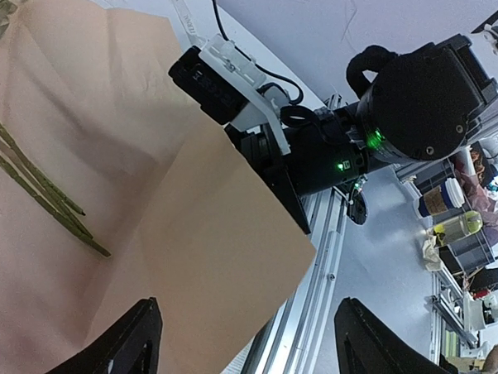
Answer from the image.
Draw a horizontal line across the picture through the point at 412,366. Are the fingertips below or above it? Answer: above
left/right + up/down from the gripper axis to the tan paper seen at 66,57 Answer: 24.5 centimetres left, 9.4 centimetres up
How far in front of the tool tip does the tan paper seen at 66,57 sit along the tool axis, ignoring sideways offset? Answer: approximately 26.7 centimetres
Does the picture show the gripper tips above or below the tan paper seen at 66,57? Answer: below
